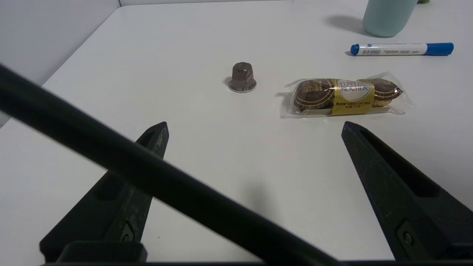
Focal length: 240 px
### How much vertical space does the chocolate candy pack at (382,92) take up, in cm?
3.1 centimeters

